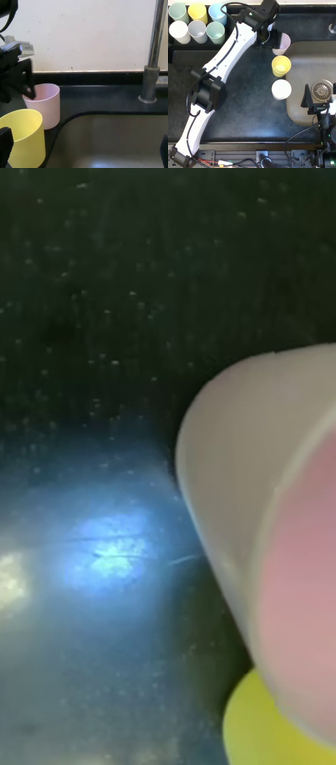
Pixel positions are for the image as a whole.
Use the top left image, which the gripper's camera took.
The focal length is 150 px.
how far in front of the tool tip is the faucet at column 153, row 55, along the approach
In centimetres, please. About 31.0 centimetres.
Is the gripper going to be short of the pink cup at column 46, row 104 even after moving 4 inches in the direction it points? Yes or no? Yes.
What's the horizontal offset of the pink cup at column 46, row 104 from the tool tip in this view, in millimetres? 84 millimetres to the left.
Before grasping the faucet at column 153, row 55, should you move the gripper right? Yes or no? Yes.
